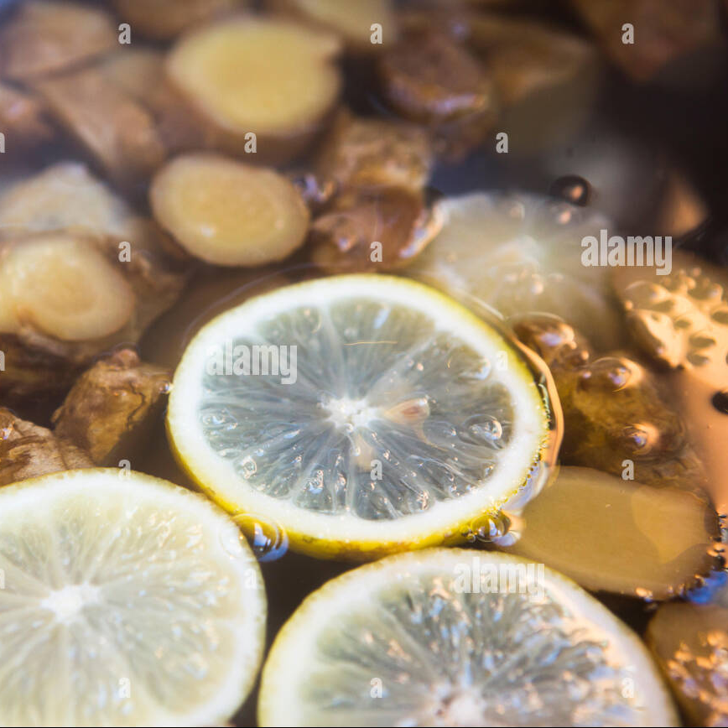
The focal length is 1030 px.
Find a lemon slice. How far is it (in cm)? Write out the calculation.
Location: (459, 650)
Opposite edges: (273, 647), (652, 660)
Size in the image = √((652 − 273)² + (660 − 647)²) = 379 px
Physical size ≈ 4.9 cm
Distance from the camera = focal length × physical size / size in the image = 1030 × 4.9 / 379 = 13.3 cm
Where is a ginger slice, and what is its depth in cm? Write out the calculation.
Location: (621, 534)
Opposite edges: (524, 517), (716, 552)
Size in the image = √((716 − 524)² + (552 − 517)²) = 195 px
Physical size ≈ 2.8 cm
Distance from the camera = focal length × physical size / size in the image = 1030 × 2.8 / 195 = 14.8 cm
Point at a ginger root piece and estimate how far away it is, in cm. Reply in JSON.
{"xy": [58, 291], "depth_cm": 17.0}
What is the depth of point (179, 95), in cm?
20.0
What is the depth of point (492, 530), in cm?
14.7
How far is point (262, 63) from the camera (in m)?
0.205
